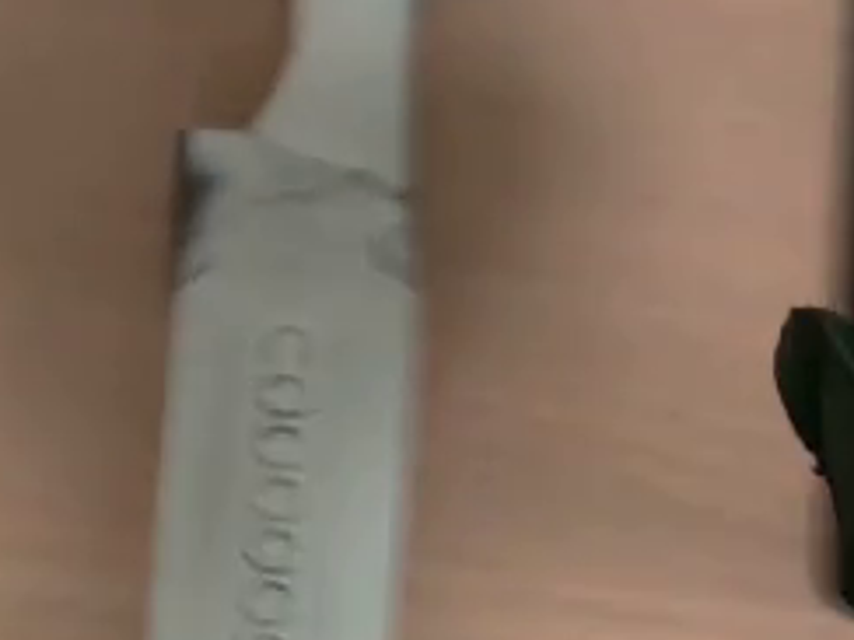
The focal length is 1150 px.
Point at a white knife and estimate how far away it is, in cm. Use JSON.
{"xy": [295, 257], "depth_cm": 20.5}
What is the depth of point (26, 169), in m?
0.220
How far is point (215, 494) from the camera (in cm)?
20.0
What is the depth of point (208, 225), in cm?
21.1
